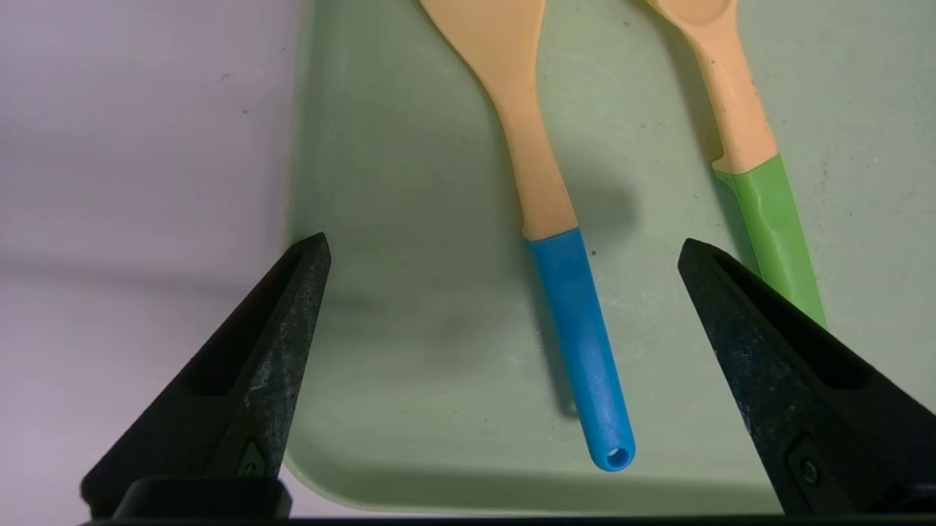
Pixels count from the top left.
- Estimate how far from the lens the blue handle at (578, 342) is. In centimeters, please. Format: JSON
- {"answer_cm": 13}
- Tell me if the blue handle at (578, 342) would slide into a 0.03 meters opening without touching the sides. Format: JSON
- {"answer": true}
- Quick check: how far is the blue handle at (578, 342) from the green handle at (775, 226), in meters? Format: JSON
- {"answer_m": 0.07}
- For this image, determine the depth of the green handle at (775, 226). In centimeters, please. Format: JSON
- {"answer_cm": 14}
